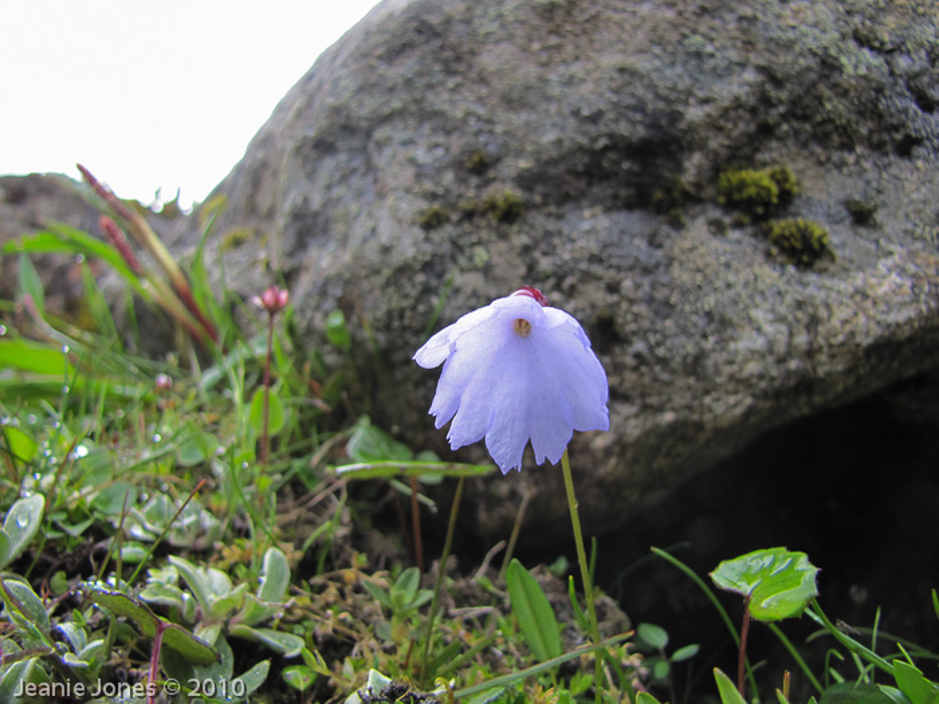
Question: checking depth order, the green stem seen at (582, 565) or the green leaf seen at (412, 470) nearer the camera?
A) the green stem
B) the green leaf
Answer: A

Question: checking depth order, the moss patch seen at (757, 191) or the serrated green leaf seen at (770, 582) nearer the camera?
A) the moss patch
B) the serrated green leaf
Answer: B

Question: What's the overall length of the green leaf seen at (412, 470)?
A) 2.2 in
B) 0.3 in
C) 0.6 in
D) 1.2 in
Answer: D

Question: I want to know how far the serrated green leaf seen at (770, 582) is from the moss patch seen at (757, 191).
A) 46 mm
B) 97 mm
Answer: B

